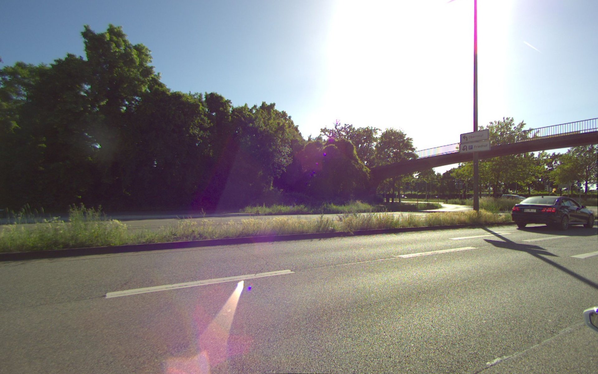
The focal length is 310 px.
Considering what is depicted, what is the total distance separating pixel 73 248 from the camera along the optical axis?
714cm

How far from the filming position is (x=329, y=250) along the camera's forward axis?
8.46 metres

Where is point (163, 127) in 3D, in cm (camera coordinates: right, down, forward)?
(-1072, -462, 2384)

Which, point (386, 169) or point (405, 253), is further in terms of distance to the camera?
point (386, 169)

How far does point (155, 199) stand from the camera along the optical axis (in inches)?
991

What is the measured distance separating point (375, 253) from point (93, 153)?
26.2 metres

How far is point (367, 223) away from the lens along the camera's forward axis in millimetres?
11861

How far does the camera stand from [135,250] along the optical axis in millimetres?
7512

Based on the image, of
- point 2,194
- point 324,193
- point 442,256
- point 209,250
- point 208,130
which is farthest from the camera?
point 324,193

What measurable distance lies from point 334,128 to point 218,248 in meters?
55.3

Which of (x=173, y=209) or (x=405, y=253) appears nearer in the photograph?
(x=405, y=253)

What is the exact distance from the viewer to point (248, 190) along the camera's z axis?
31063mm

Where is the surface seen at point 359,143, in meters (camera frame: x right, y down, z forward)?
(10.93, -8.28, 57.66)

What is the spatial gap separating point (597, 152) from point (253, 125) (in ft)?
223

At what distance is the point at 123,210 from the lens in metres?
24.5

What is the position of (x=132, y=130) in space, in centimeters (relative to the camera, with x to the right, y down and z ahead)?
(-1312, -443, 2387)

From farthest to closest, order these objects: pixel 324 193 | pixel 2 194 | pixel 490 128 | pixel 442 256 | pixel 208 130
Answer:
pixel 490 128, pixel 324 193, pixel 208 130, pixel 2 194, pixel 442 256

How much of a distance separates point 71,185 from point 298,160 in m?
28.2

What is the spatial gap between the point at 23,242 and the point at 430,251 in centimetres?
992

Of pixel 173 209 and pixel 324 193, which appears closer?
pixel 173 209

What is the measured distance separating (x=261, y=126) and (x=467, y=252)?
26574 mm

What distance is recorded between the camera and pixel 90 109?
2317cm

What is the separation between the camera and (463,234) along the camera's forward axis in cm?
1177
